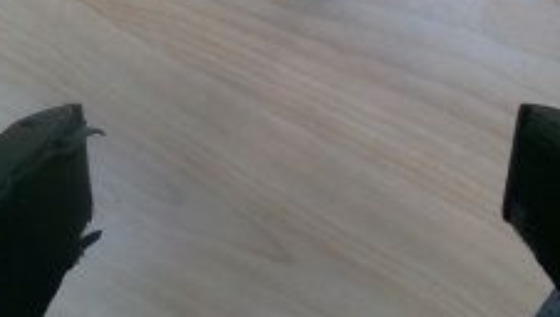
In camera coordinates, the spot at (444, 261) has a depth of 223 mm.
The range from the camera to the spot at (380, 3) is 195 mm.
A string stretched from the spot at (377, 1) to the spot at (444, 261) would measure 107 mm.
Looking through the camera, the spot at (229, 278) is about 219 mm away.
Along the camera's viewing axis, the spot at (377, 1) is 194 mm out.
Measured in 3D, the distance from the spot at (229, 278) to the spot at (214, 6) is 107 mm.
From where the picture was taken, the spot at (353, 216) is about 216 mm away.
